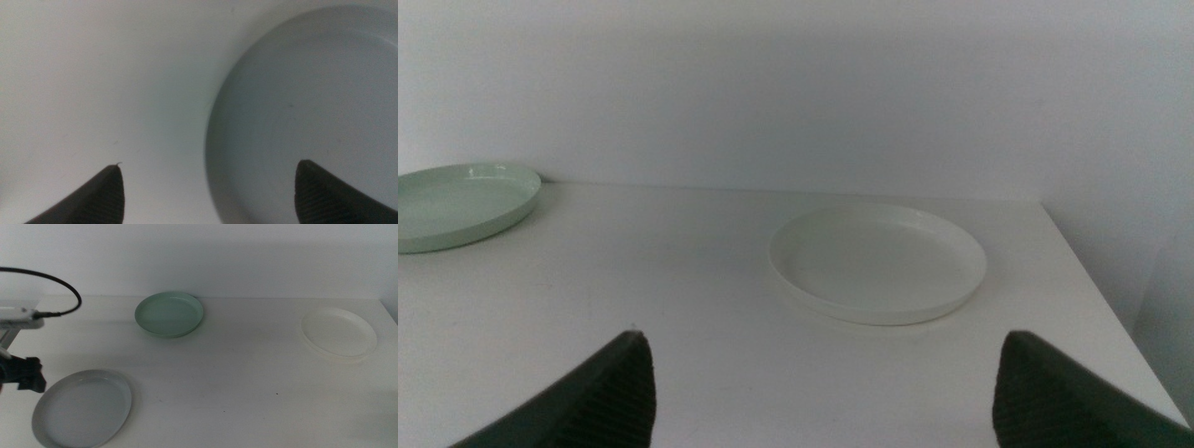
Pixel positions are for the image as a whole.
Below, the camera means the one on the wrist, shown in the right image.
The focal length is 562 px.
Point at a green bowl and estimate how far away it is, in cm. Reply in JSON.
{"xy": [454, 206], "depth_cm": 58.7}
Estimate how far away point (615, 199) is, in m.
0.612
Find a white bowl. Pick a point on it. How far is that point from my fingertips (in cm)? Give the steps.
Where the fingertips would meet: at (827, 372), depth ≈ 11.9 cm
White bowl: at (877, 262), depth ≈ 50.4 cm
Forward = object depth - fingertip depth = 50.4 - 11.9 = 38.5 cm
Right of the fingertips ≈ 6.6 cm
Down from the fingertips ≈ 0.4 cm
Straight-line distance = √(forward² + right² + down²) = √(38.5² + 6.6² + 0.4²) = 39.1 cm
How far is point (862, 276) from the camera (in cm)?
48.1
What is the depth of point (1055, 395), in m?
0.095
